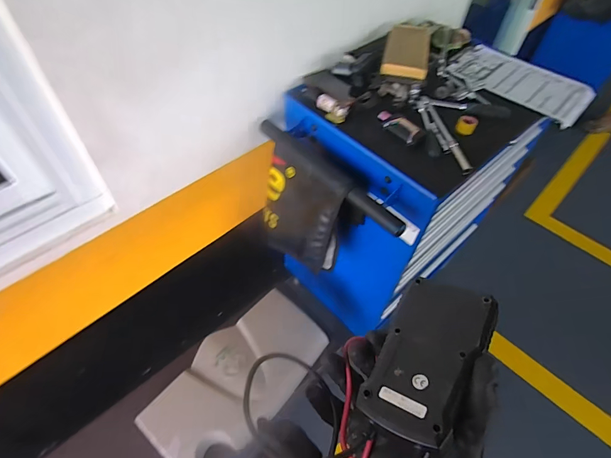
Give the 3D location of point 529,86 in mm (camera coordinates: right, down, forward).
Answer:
(595, -378, 945)

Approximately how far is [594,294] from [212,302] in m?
1.91

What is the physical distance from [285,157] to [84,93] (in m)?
0.40

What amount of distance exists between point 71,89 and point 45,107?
0.160 feet

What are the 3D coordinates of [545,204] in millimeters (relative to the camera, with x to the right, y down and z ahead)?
(1294, -134, 1920)

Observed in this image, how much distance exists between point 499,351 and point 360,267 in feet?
2.49

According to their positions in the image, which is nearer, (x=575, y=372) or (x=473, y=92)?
(x=473, y=92)

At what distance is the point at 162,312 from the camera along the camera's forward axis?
5.515 ft

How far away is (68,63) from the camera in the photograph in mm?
527

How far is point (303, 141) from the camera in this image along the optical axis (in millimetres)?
869

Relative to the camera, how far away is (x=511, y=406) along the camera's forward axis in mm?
1492

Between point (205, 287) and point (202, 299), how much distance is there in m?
0.06

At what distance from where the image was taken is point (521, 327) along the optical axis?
6.804ft

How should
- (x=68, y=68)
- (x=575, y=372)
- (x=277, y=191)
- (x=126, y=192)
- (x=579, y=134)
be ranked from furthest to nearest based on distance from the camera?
(x=579, y=134) → (x=575, y=372) → (x=277, y=191) → (x=126, y=192) → (x=68, y=68)

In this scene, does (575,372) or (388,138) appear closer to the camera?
(388,138)

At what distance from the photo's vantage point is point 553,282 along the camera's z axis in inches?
73.61

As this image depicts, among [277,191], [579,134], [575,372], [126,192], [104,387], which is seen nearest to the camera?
[126,192]

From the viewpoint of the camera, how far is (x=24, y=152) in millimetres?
593

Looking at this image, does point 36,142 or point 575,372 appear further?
point 575,372

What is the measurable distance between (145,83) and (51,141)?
7.49 inches

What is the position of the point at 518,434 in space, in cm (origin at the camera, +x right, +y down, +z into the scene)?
(88.9, 85.8, 148.7)

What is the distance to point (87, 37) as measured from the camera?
1.752ft

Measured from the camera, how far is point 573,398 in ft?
4.45
